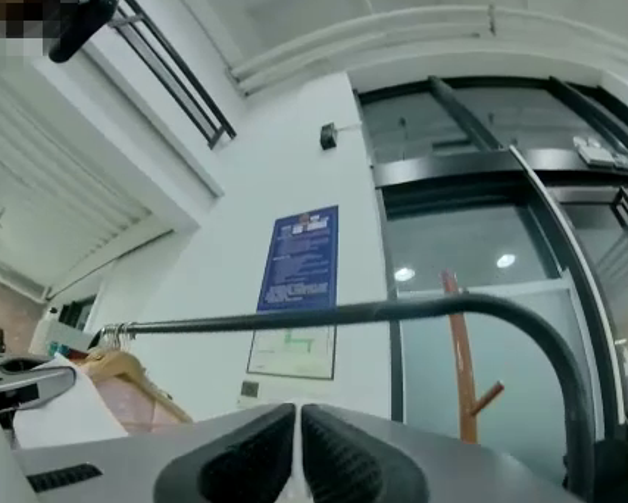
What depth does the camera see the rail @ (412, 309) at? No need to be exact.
21 cm
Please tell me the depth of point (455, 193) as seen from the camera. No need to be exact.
123 cm
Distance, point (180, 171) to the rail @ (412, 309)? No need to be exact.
151 cm
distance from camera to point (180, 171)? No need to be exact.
125 cm
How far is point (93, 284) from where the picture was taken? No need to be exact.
201 cm
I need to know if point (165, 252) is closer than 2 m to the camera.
yes
